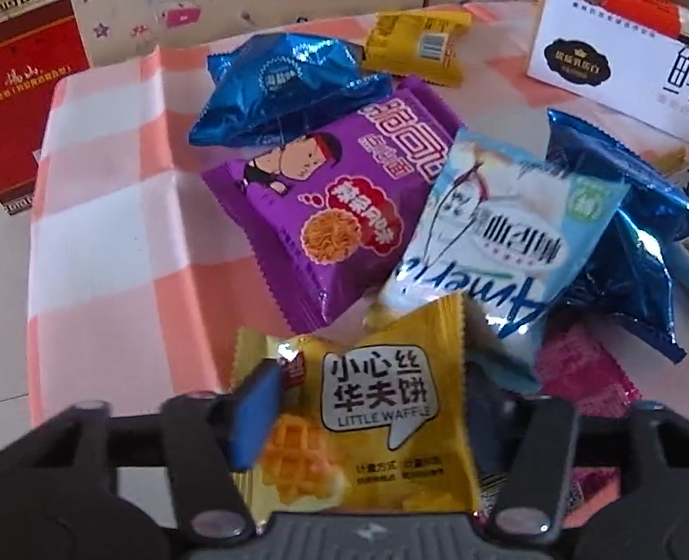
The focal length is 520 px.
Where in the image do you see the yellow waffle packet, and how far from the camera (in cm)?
(377, 409), 12.9 cm

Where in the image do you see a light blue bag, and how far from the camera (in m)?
(488, 229), 0.165 m

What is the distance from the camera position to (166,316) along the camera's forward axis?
194mm

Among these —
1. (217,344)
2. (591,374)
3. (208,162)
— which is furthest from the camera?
(208,162)

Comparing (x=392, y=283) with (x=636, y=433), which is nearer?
(x=636, y=433)

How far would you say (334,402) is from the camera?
5.26 inches

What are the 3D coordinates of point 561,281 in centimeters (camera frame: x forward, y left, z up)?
(14.9, -6.6, -0.1)

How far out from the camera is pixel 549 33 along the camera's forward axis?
0.262m

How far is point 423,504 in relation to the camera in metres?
0.120

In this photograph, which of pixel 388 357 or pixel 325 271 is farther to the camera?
pixel 325 271

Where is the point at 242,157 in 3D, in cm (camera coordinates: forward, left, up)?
(22.8, 4.7, 5.5)

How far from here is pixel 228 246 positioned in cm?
21.2

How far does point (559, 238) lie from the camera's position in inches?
6.01

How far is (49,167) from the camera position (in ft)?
0.817

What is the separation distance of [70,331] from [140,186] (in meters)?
0.079

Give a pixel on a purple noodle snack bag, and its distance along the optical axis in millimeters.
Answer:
(322, 215), 189 millimeters

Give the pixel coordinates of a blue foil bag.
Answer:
(287,90)

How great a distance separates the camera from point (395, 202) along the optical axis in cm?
18.7

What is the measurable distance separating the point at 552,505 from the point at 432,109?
0.194m

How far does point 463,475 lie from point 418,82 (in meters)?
0.187
